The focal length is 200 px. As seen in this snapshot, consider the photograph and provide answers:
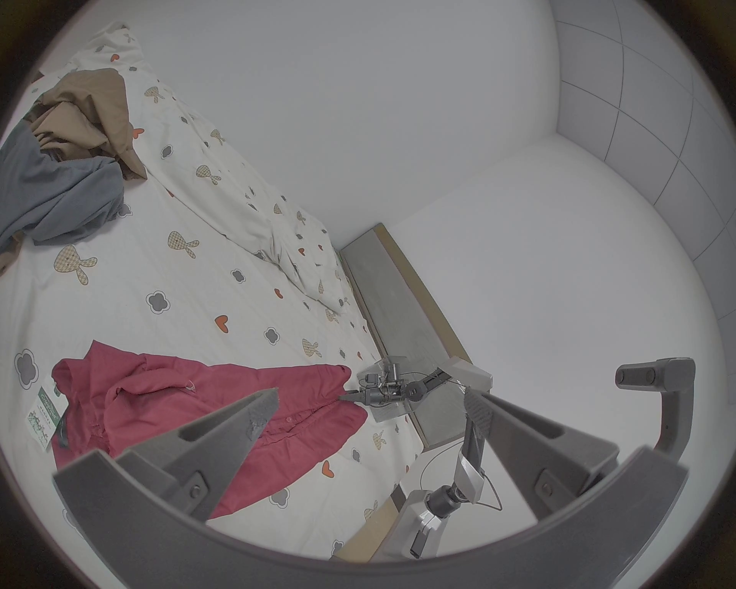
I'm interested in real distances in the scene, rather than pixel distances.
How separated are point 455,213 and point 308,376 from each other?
1516 millimetres

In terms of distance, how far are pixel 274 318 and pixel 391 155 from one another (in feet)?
3.729

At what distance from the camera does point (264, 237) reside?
60.2 cm

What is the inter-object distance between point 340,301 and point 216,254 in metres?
0.546

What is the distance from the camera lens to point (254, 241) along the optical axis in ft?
1.928

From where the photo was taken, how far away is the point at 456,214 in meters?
1.408

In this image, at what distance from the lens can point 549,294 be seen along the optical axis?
97.3 cm

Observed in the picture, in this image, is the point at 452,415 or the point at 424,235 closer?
the point at 452,415

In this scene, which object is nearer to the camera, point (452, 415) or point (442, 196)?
point (452, 415)

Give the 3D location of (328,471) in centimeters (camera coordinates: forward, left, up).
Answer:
(37.0, 9.3, -41.2)

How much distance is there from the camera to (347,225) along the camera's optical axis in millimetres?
1390

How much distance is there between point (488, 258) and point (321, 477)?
1419mm

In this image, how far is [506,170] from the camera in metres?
1.335

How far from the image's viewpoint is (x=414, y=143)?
103.6cm

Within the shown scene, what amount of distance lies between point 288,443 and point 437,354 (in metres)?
0.870

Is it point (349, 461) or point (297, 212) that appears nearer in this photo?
point (349, 461)

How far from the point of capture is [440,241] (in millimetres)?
1395

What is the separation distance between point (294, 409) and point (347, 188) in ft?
3.902

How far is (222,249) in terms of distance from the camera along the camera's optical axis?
0.477m

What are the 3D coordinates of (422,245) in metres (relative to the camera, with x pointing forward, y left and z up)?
(1.442, -0.408, 0.379)

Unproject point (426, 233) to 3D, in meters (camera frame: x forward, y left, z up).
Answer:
(1.466, -0.446, 0.482)

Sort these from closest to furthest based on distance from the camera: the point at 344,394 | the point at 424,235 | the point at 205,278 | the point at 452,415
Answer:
the point at 205,278, the point at 344,394, the point at 452,415, the point at 424,235

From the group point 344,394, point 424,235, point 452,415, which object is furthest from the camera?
point 424,235
